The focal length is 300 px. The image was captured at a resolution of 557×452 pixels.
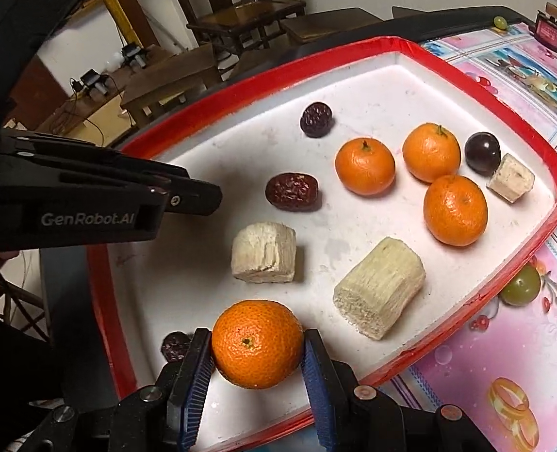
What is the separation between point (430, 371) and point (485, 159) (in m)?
0.13

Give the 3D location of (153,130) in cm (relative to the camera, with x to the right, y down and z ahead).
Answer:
(-9.0, -7.2, 19.8)

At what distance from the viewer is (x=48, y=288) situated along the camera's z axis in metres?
0.18

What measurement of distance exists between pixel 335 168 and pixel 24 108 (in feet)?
6.67

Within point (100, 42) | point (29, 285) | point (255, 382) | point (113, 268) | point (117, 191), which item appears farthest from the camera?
point (100, 42)

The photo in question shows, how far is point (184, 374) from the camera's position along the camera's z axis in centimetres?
8.0

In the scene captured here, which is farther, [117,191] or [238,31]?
[238,31]

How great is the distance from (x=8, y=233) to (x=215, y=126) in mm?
185

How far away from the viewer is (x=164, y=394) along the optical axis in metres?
0.07

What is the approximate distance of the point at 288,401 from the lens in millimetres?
120

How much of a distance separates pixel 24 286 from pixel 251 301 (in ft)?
5.84

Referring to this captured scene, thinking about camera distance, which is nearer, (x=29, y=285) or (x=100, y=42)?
(x=29, y=285)

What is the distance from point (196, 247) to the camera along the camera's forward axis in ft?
0.56

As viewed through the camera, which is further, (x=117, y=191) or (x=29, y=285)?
(x=29, y=285)

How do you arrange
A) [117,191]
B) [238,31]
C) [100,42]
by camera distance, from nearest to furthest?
1. [117,191]
2. [238,31]
3. [100,42]

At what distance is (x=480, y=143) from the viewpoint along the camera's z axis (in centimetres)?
15.2

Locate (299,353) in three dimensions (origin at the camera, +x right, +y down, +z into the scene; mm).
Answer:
(8, 48, 105)

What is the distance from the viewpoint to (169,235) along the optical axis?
0.18 meters

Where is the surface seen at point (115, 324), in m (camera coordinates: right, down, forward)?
(-0.084, 0.049, 0.131)

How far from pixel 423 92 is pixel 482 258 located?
15.4 cm

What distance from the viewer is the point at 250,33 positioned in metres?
1.14

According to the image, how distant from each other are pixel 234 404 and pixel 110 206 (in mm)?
106

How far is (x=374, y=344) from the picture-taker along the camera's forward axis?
5.01 inches
